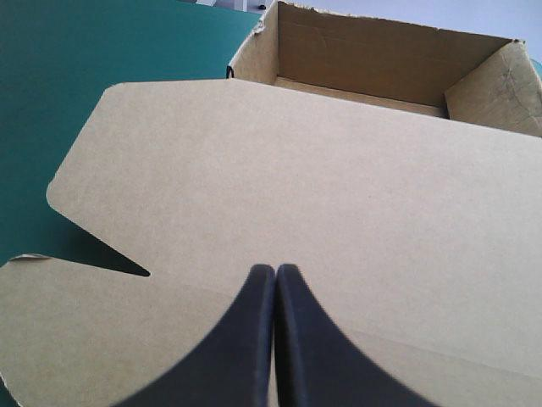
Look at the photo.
depth to pixel (398,286): 237 mm
camera range to pixel (91,89): 507 mm
pixel (262,354) depth from viewpoint: 76 mm
